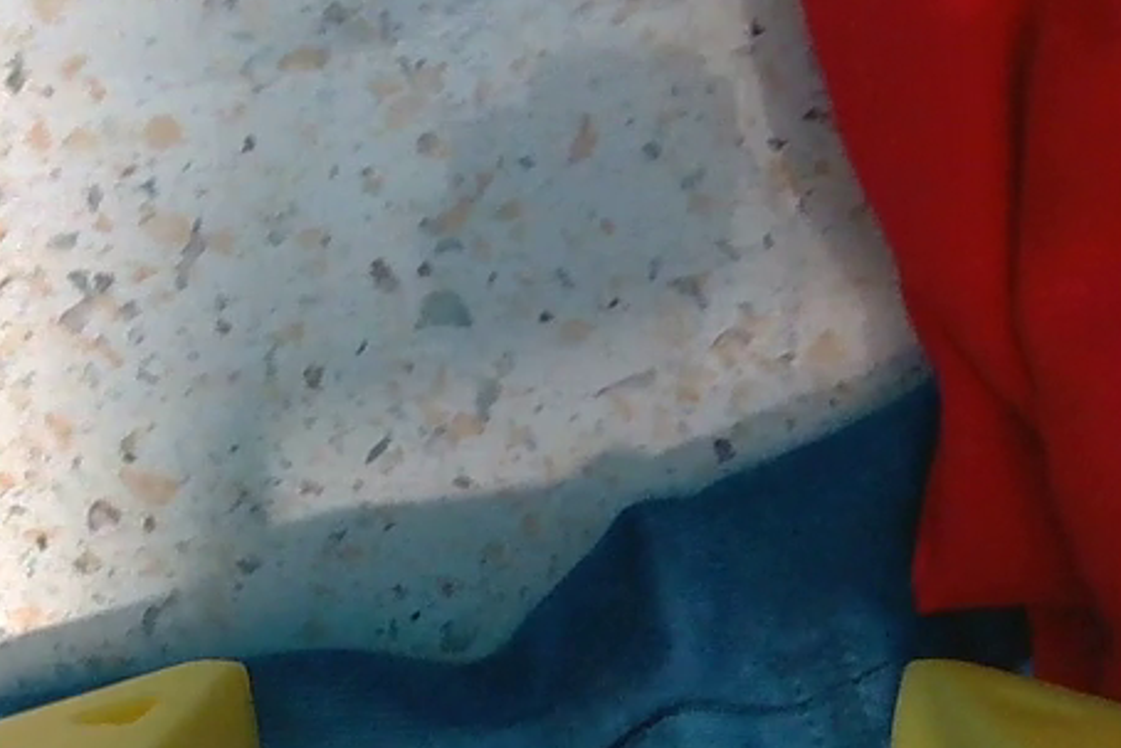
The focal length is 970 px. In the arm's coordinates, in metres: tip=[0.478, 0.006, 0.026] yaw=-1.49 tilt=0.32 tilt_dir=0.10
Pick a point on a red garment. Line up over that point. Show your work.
Red garment: at (1075, 193)
Going straight down, the gripper lands at: (573, 667)
Offset right in the picture: about 0.038 m
Offset up in the picture: about 0.048 m
Picture right, in the arm's axes = (cos(yaw), sin(yaw)) = (cos(-1.49), sin(-1.49)) = (0.081, -0.997)
Picture up, in the arm's axes = (-sin(yaw), cos(yaw)) = (0.997, 0.081)
Move = offset right * picture right + offset up * picture up = 0.038 * (0.081, -0.997) + 0.048 * (0.997, 0.081) = (0.051, -0.034) m
New position = tip + move = (0.478, 0.006) + (0.051, -0.034) = (0.529, -0.028) m
Distance to move = sqrt(0.051^2 + (-0.034)^2) = 0.061 m
Lined up to begin with (within 0.02 m)? 0.061 >= 0.02, so no
